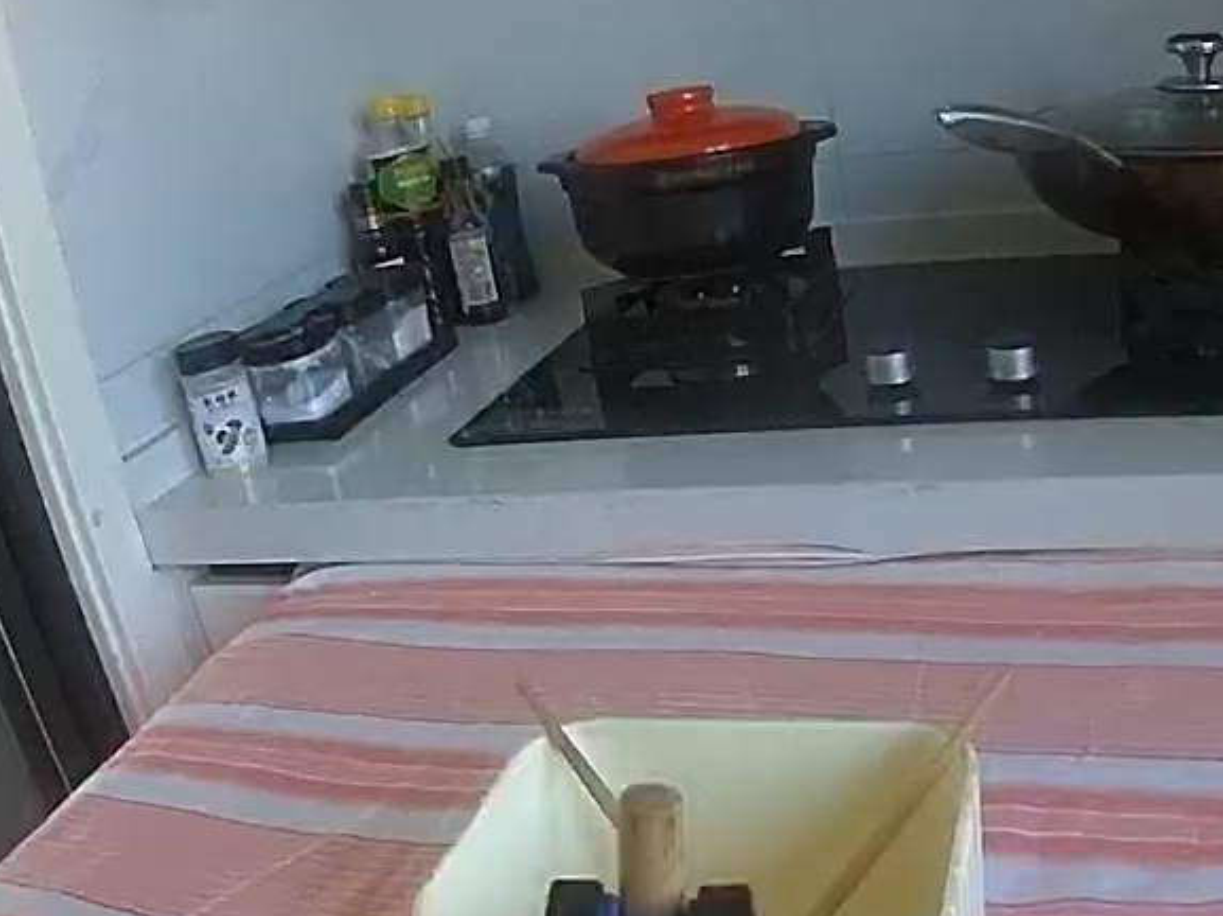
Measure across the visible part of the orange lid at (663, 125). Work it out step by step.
True size ≈ 16.2 cm
Edge pixels: (583, 141), (770, 106)
Apparent size = √((770 − 583)² + (141 − 106)²) = 190 px
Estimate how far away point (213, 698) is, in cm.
80.4
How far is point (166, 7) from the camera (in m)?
1.012
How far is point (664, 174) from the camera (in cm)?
99.2
